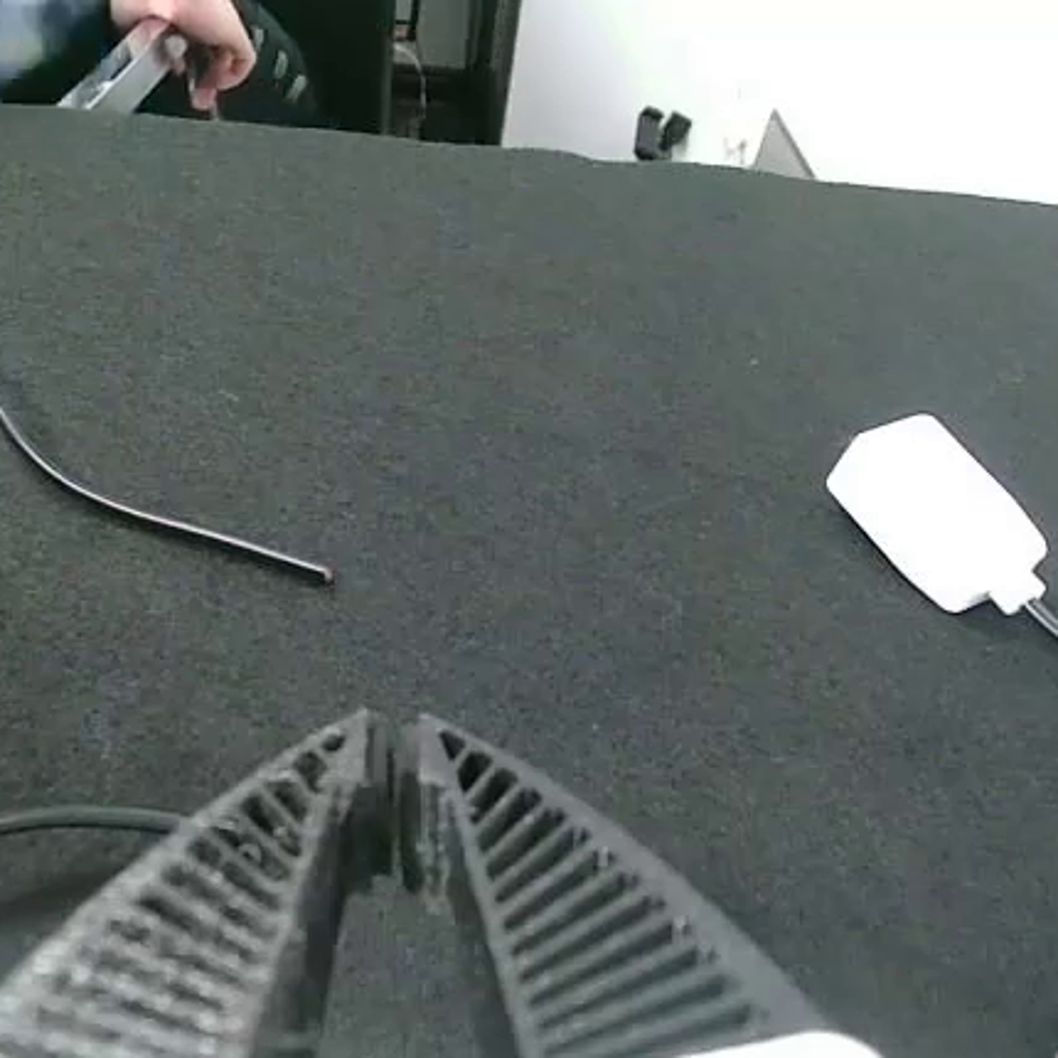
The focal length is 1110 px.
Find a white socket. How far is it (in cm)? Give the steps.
Pixel: (938, 515)
Edges: (858, 436), (1025, 603)
Size in pixels = √((1025 - 858)² + (603 - 436)²) = 236 px
Real size ≈ 5.6 cm
Depth = focal length · real size / size in pixels = 1110 · 5.6 / 236 = 26.3 cm
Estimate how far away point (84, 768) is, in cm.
22.0
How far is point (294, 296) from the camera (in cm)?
32.8
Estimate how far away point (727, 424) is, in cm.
30.4
